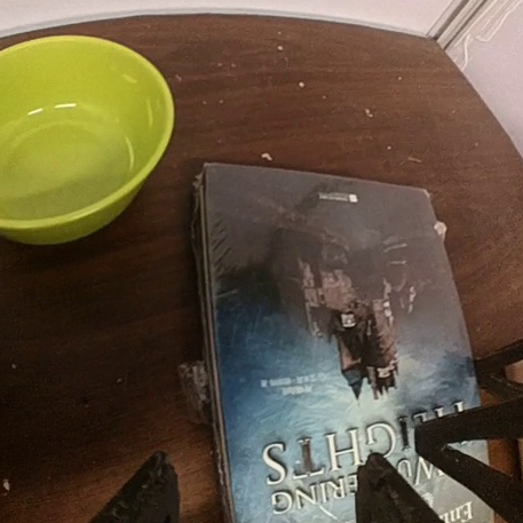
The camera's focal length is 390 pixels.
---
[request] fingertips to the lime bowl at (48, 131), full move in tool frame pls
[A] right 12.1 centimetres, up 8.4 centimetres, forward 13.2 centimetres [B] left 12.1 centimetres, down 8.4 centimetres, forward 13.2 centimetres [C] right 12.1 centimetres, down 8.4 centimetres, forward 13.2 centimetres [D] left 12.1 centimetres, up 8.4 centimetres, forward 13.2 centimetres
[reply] [D]
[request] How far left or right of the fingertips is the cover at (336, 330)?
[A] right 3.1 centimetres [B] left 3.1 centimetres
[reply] [A]
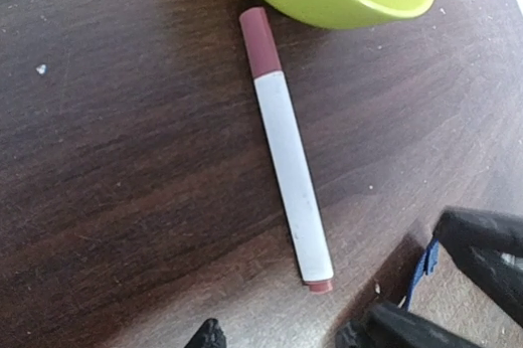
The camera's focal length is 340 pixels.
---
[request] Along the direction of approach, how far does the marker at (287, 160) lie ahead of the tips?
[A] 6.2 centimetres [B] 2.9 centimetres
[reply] [A]
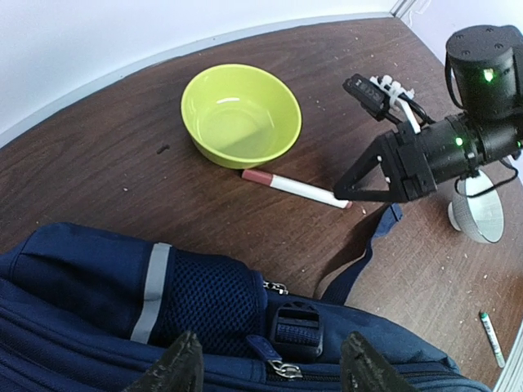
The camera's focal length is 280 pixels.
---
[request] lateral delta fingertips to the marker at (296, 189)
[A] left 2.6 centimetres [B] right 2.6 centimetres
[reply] [B]
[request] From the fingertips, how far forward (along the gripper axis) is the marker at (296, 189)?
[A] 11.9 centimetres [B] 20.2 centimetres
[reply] [B]
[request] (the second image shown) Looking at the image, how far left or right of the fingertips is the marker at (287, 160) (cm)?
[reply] right 0.2 centimetres
